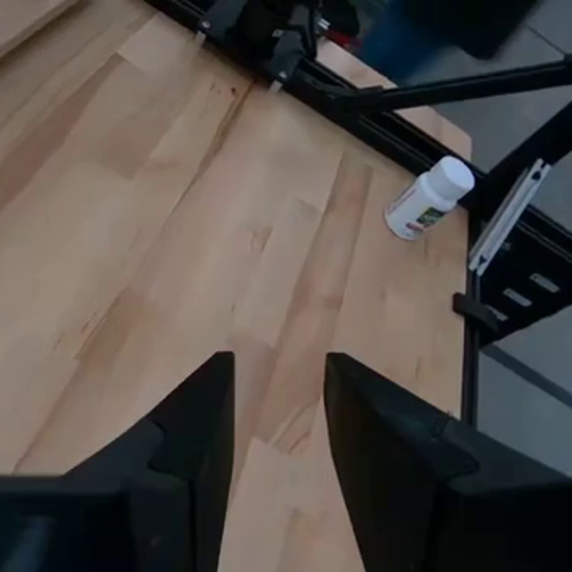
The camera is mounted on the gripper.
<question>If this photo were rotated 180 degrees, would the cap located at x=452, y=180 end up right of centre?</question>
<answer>No.</answer>
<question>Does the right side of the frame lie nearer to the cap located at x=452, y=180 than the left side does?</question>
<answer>Yes.</answer>
